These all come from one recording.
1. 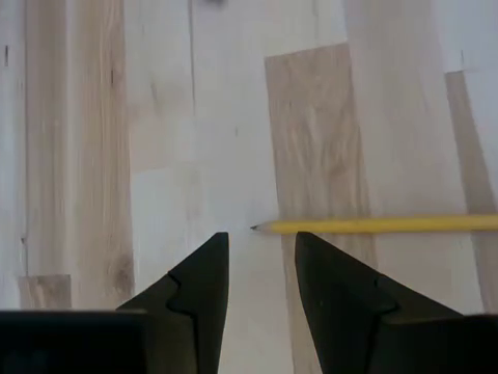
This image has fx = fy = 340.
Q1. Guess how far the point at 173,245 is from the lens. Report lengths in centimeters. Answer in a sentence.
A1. Seen from the camera, the point at 173,245 lies at a depth of 18.9 centimeters.

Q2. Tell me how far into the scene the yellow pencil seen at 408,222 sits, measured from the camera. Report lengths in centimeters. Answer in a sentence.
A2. The yellow pencil seen at 408,222 appears at a camera distance of 16.6 centimeters.

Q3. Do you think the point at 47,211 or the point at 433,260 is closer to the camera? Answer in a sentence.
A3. Measured from the camera, the closer of the point at 47,211 and the point at 433,260 is the point at 433,260.

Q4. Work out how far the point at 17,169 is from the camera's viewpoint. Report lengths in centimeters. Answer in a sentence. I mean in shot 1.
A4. In camera coordinates, the point at 17,169 has a depth of 21.7 centimeters.

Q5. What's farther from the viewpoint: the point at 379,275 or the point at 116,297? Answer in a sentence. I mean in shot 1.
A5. Comparing how far the point at 379,275 and the point at 116,297 are from the camera, the farther is the point at 116,297.

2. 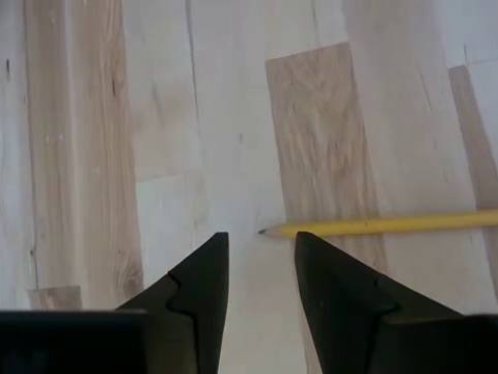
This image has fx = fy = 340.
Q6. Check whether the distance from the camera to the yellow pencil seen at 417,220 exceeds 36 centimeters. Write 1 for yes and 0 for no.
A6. 0

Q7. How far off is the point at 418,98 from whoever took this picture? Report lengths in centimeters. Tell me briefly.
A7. The point at 418,98 sits 17.2 centimeters from the camera.

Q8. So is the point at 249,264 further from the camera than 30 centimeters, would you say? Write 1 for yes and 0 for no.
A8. 0

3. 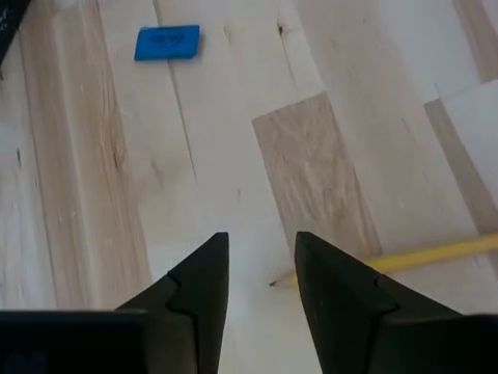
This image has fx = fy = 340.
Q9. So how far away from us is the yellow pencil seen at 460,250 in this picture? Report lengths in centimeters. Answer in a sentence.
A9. The range from the camera to the yellow pencil seen at 460,250 is 16.3 centimeters.

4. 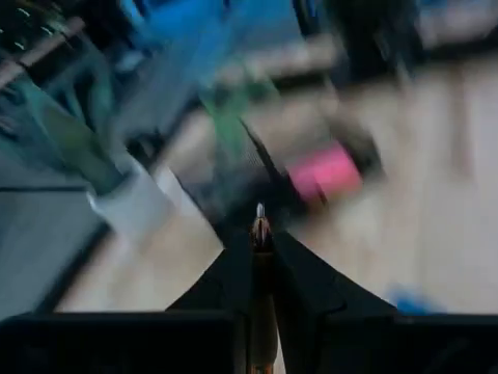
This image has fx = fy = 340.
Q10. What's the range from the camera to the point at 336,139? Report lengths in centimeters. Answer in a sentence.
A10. In this image, the depth of the point at 336,139 is roughly 46.1 centimeters.

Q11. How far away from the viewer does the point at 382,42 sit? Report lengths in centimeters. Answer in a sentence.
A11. Seen from the camera, the point at 382,42 lies at a depth of 50.0 centimeters.

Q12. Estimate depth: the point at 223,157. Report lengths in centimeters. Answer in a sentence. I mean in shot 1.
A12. Measured from the camera, the point at 223,157 is 19.0 centimeters away.

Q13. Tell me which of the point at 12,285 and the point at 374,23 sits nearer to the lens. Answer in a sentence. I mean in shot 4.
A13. Of the point at 12,285 and the point at 374,23, the camera is closer to the point at 374,23.

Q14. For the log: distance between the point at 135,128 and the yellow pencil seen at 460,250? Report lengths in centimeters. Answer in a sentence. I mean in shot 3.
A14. The yellow pencil seen at 460,250 lies at a distance from the point at 135,128 of about 20.1 centimeters.

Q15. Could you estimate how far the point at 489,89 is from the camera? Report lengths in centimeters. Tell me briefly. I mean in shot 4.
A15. The depth of the point at 489,89 is 41.9 centimeters.

